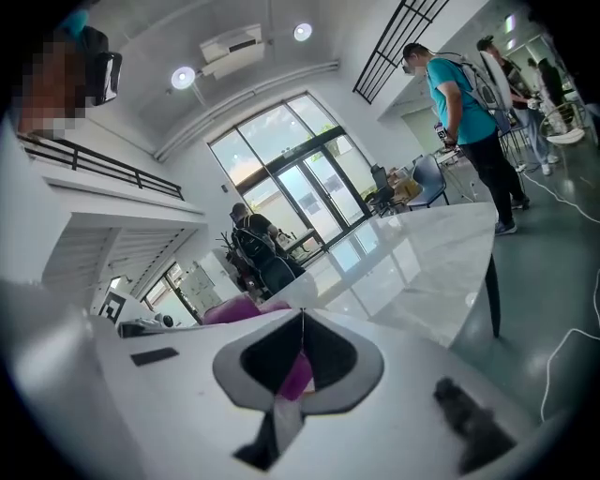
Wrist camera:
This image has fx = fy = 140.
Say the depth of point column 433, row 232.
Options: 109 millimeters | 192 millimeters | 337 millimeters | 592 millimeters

337 millimeters

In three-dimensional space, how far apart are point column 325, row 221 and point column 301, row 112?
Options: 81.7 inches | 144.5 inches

144.5 inches

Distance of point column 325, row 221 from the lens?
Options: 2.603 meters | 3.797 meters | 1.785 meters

3.797 meters

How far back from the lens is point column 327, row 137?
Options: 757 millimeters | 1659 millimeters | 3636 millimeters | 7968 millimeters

3636 millimeters

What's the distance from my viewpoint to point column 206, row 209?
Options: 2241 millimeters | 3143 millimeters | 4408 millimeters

3143 millimeters

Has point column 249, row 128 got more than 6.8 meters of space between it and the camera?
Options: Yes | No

No

